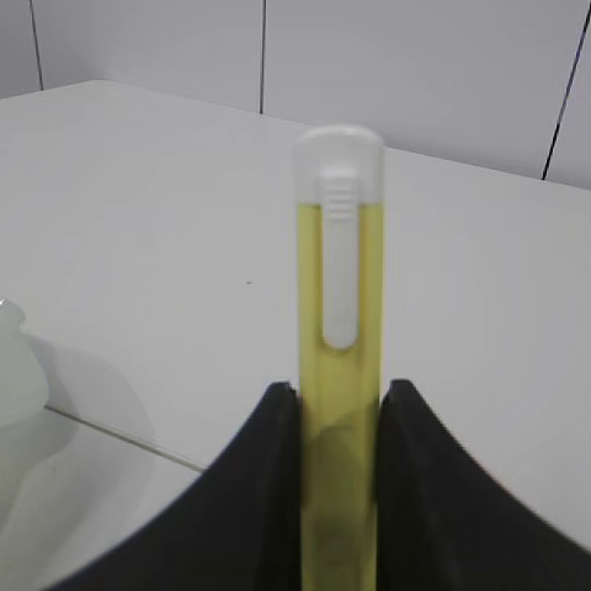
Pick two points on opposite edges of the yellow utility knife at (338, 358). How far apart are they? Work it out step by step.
Actual size ≈ 1.4 cm
Endpoints: (299, 358), (379, 358)
Apparent size = 379 - 299 = 80 px
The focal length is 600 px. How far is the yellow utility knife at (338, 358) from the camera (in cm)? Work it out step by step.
Distance = focal length * actual size / apparent size = 600 * 1.4 / 80 = 10.5 cm
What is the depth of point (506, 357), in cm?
40.8
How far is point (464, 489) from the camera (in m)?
0.079
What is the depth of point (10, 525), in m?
0.261
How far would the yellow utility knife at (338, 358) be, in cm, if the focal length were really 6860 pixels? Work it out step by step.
Distance = focal length * actual size / apparent size = 6860 * 1.4 / 80 = 120.0 cm
